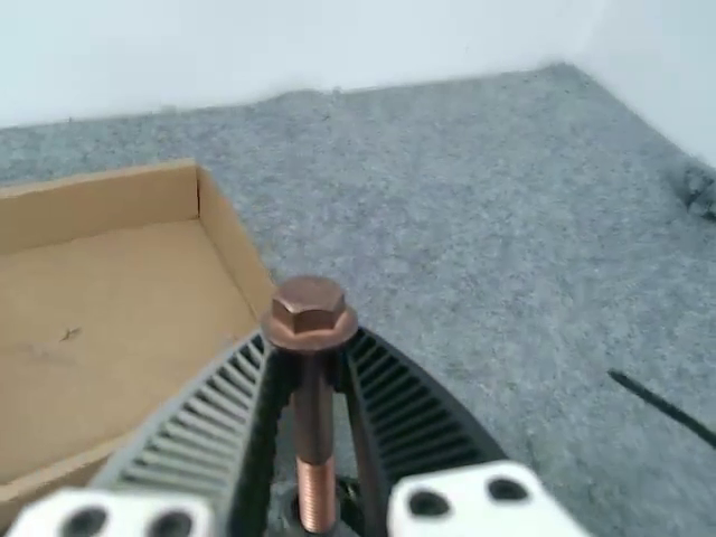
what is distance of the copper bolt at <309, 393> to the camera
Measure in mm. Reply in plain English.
119 mm.
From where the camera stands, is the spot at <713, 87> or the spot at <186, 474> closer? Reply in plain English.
Closer: the spot at <186, 474>
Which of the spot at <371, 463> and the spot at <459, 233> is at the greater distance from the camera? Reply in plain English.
That's the spot at <459, 233>.
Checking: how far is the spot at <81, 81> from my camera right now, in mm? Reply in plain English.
Maybe 439 mm.
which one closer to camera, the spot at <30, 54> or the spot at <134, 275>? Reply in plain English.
The spot at <134, 275> is closer to the camera.
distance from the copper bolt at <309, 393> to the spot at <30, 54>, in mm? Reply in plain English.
About 425 mm.
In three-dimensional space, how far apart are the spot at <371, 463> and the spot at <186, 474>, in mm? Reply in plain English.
Approximately 30 mm.
